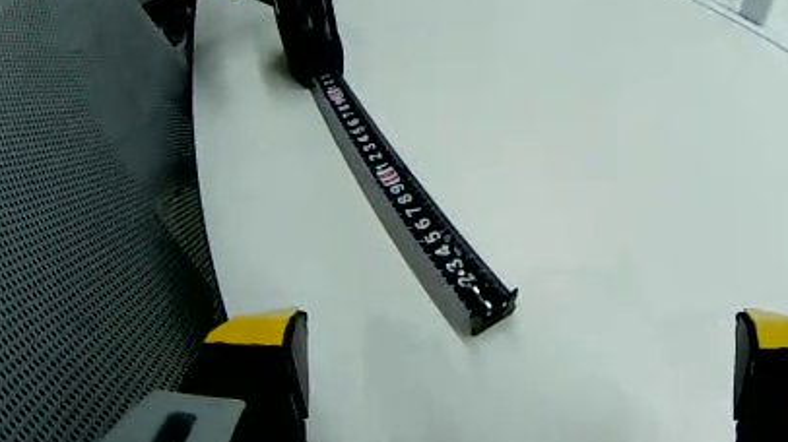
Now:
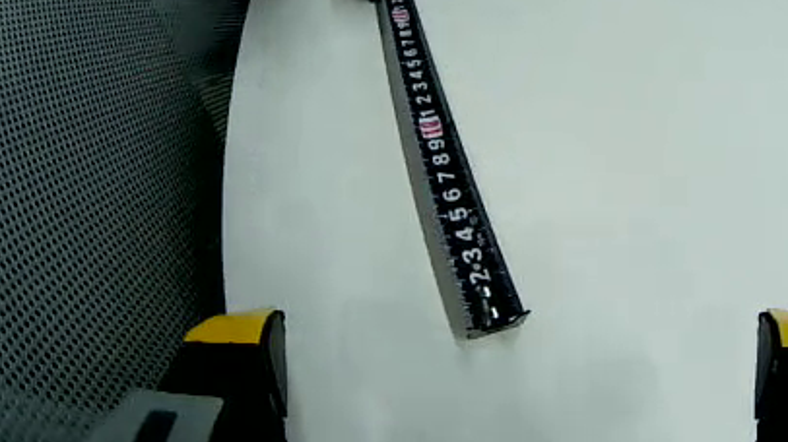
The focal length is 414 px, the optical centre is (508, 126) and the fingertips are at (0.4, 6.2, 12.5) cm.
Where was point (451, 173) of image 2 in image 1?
[417, 207]
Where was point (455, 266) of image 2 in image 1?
[443, 276]
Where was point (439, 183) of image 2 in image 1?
[409, 217]
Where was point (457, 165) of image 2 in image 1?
[420, 200]
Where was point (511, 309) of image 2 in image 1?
[500, 296]
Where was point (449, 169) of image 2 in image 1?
[414, 205]
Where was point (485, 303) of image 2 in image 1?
[479, 299]
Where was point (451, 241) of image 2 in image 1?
[433, 258]
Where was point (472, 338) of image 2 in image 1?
[475, 333]
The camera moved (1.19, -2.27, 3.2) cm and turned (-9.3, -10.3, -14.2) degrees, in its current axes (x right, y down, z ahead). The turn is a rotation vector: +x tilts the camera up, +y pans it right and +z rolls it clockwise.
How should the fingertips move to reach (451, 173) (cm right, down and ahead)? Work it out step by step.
Same point in image 1: (417, 207)
Lens distortion: small
Corrected for the turn = (417, 207) rotated by (9.3, 10.3, 14.2) degrees = (485, 123)
Disparity in y = 123 - 173 = -50 px
Pixels from centre = 123 - 126 = -3 px
Depth = (focal length × move down - pixels from centre × move ahead) / disparity = (414 × (-2.27) - (-3) × 3.2) / (-50) = (-939.78 - (-9.6)) / (-50) = -930.18 / (-50) = 18.6 cm
Right of the camera = (x - centre x) × depth / focal length = (451 - 508) × 18.6 / 414 = -2.6 cm
Down from the camera = (y - centre y) × depth / focal length = (173 - 126) × 18.6 / 414 = 2.1 cm
Offset = (right, down, depth) - fingertips = (-2.6, 2.1, 18.6) - (0.4, 6.2, 12.5) = (-3.0, -4.1, 6.1) cm
Between the fingers? no
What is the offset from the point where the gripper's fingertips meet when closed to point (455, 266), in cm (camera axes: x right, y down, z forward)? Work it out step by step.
Same point in image 1: (443, 276)
Lens distortion: small
Corrected for the turn = (443, 276) rotated by (9.3, 10.3, 14.2) degrees = (494, 192)
Disparity in y = 192 - 266 = -74 px
Pixels from centre = 192 - 126 = 66 px
Depth = (focal length × move down - pixels from centre × move ahead) / disparity = (414 × (-2.27) - 66 × 3.2) / (-74) = (-939.78 - 211.2) / (-74) = -1150.98 / (-74) = 15.6 cm
Right of the camera ≈ -2.1 cm
Down from the camera ≈ 5.5 cm
Offset = (right, down, depth) - fingertips = (-2.1, 5.5, 15.6) - (0.4, 6.2, 12.5) = (-2.5, -0.7, 3.1) cm
Between the fingers? no
